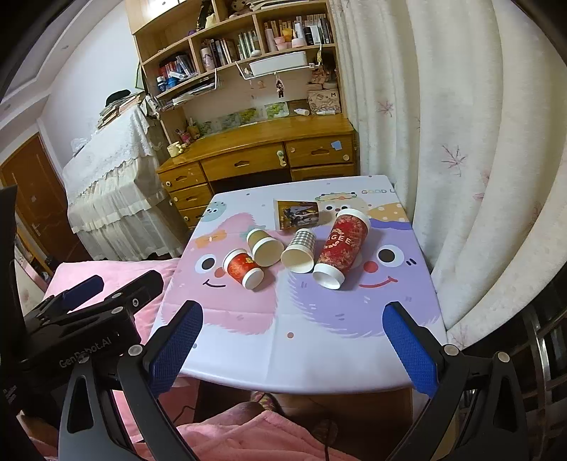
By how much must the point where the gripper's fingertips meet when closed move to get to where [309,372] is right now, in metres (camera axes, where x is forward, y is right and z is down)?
(0.219, 0.033, 0.198)

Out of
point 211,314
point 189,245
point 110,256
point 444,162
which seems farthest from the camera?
point 110,256

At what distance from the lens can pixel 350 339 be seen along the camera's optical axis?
0.378 meters

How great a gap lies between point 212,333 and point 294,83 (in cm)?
160.9

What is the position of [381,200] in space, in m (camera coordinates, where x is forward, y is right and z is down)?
(0.644, 0.292, -0.141)

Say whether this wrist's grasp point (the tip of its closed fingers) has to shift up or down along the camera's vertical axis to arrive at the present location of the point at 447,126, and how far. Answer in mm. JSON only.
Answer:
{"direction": "up", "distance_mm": 251}

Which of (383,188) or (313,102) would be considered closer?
(383,188)

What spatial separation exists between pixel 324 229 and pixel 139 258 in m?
1.785

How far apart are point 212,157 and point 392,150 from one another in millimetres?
958

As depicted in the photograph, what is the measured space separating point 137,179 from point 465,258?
1668mm

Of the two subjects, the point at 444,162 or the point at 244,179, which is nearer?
the point at 444,162

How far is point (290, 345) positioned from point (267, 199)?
524mm

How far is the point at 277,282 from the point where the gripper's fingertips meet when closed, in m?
0.380

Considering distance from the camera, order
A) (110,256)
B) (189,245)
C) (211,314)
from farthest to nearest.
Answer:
(110,256) → (189,245) → (211,314)

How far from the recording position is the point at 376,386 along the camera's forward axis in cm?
30.5

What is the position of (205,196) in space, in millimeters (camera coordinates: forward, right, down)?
(1322, -560, -315)

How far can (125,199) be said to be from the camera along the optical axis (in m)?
1.229

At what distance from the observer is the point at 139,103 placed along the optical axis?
1.015 m

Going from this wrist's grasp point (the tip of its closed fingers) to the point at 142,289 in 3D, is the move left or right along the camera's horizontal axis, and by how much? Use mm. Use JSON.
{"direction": "left", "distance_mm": 102}

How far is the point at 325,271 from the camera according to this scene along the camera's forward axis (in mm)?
427

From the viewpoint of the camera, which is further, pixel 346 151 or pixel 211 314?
pixel 346 151

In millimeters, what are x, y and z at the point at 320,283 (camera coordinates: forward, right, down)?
(473, 66, 87)

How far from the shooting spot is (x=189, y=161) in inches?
45.33

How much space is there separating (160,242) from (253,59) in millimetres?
1498

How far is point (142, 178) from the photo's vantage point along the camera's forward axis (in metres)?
1.203

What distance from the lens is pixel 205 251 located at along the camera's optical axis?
631mm

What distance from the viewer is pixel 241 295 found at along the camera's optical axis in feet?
1.627
